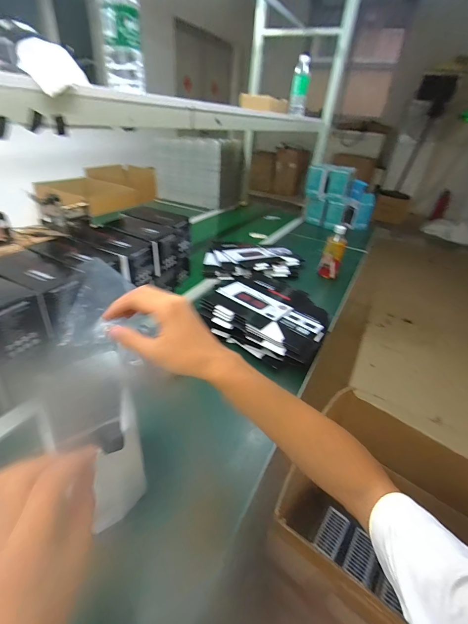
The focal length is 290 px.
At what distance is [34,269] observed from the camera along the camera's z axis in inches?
23.08

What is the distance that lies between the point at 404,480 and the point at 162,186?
208.5 centimetres

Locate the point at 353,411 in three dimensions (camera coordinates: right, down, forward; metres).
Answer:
(0.332, 0.277, 0.811)

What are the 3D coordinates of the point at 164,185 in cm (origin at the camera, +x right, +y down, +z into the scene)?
(-48.8, -88.8, 204.9)

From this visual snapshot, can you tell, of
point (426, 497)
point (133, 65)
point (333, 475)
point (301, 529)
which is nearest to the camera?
point (333, 475)

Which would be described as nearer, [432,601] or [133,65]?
[432,601]

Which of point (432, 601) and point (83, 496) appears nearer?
point (83, 496)

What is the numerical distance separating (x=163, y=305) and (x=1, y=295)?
0.362m

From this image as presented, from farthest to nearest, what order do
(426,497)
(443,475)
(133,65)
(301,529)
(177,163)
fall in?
(177,163)
(301,529)
(426,497)
(443,475)
(133,65)

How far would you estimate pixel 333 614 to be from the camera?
0.520 metres

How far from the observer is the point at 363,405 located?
0.780 m

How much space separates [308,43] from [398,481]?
2.251m

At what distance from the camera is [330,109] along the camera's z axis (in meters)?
1.673

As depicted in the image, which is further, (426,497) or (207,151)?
(207,151)

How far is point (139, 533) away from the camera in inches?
17.83

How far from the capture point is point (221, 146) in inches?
67.49

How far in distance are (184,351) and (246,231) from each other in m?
1.845

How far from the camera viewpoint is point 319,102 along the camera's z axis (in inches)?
83.54

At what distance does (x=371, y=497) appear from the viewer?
0.335 m

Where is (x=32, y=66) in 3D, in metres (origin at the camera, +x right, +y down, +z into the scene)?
(-0.283, -0.346, 0.411)

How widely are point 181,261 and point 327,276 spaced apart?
0.560m

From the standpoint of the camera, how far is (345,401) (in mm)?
816

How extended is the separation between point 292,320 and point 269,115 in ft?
4.387
